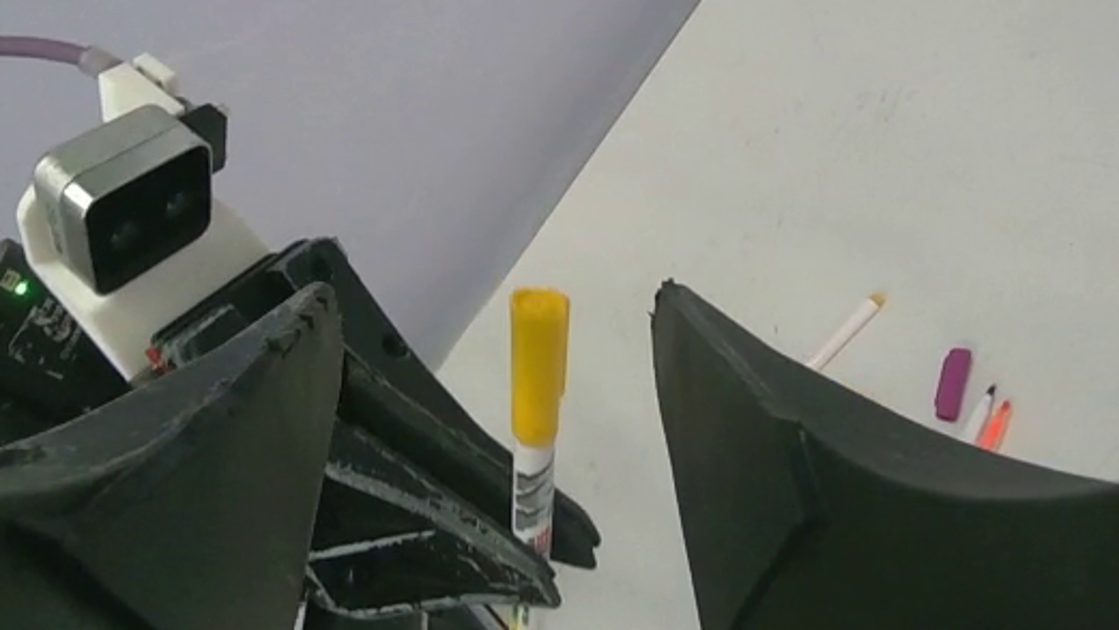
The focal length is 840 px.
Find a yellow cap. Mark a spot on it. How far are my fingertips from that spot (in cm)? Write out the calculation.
Where the fingertips would meet: at (497, 305), depth: about 14.9 cm
Yellow cap: at (538, 308), depth: about 17.3 cm
Ahead = object depth - fingertip depth = 17.3 - 14.9 = 2.4 cm
Right of the fingertips: about 0.8 cm
Down from the fingertips: about 0.4 cm
Distance = sqrt(ahead^2 + right^2 + down^2) = sqrt(2.4^2 + 0.8^2 + 0.4^2) = 2.6 cm
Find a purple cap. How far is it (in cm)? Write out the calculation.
Position in the image: (954, 381)
Edges: (944, 420), (960, 349)
Apparent size = sqrt((960 - 944)^2 + (420 - 349)^2) = 73 px
True size: about 4.2 cm
Distance from the camera = focal length * true size / apparent size = 840 * 4.2 / 73 = 48.3 cm
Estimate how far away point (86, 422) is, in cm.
8.7
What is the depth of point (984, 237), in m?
0.513
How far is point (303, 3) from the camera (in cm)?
72.2
